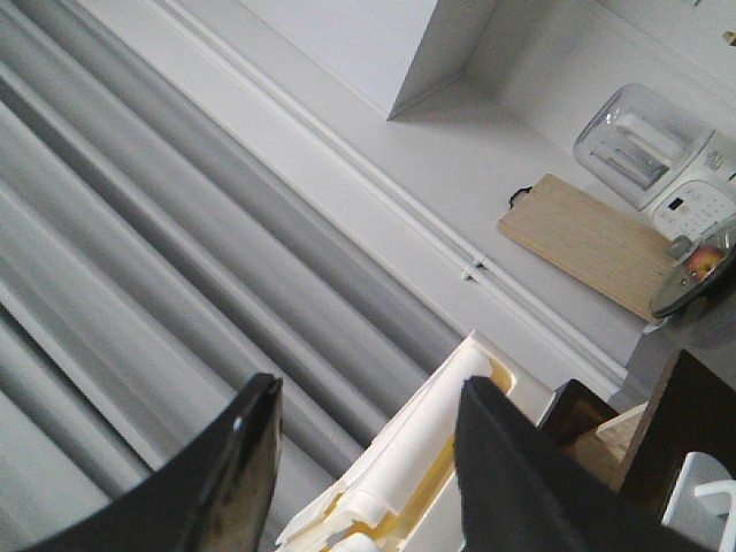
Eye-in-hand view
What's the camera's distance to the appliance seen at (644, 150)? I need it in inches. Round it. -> That's 47 inches.
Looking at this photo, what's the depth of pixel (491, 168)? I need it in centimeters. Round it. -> 139 centimeters or so.
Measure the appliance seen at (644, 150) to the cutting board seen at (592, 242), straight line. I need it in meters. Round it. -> Around 0.22 meters.
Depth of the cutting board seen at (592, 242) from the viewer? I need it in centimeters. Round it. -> 126 centimeters from the camera.
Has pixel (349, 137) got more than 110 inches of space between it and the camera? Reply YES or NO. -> NO
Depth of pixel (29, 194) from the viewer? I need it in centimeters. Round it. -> Estimated at 96 centimeters.
